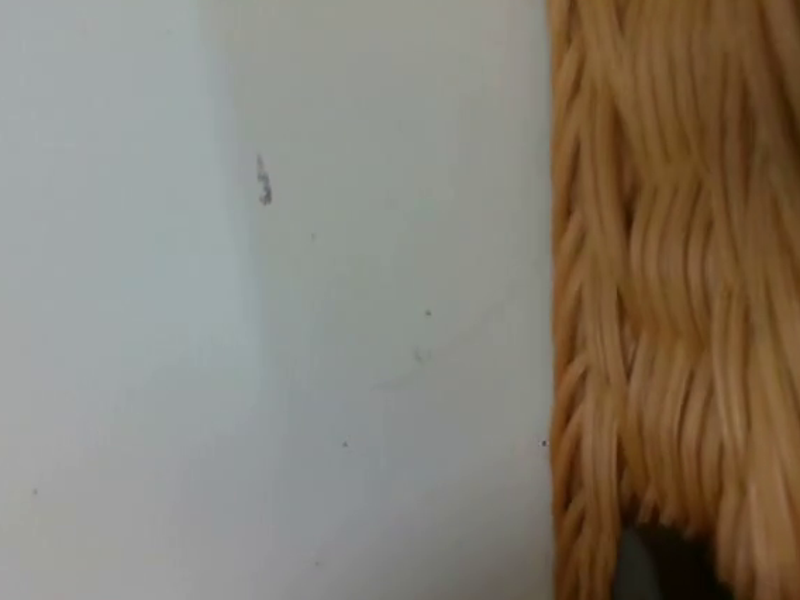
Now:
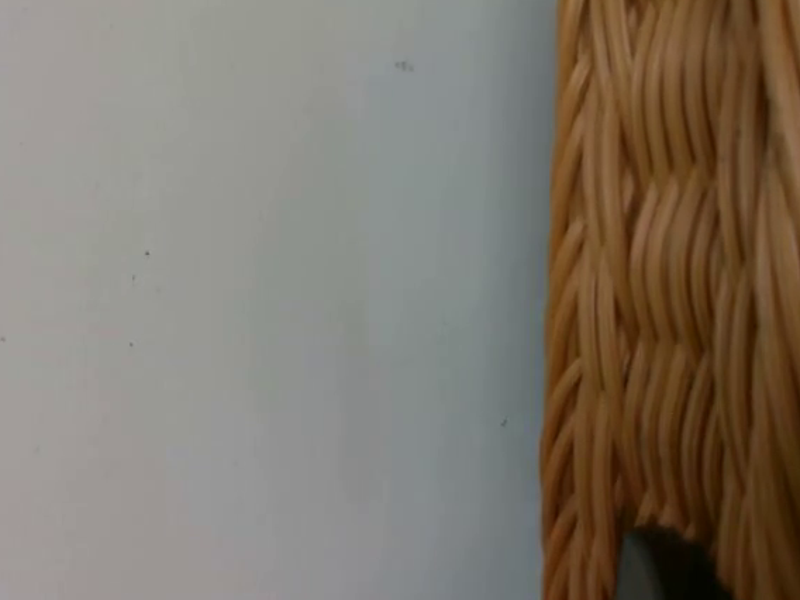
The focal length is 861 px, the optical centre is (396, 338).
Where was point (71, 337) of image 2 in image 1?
out of view
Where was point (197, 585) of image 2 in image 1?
out of view
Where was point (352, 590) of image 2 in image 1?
out of view
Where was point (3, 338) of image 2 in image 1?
out of view
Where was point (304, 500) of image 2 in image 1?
out of view
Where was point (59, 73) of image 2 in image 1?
out of view
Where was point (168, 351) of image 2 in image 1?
out of view
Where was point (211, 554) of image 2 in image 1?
out of view
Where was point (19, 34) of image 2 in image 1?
out of view
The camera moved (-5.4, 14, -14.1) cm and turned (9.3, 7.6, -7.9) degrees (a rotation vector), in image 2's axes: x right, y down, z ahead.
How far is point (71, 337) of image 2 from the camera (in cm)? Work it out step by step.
Same point in image 1: out of view, so can't triangulate
Depth ~ 19.9 cm
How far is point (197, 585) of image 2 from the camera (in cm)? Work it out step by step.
Same point in image 1: out of view, so can't triangulate
Depth ~ 21.8 cm
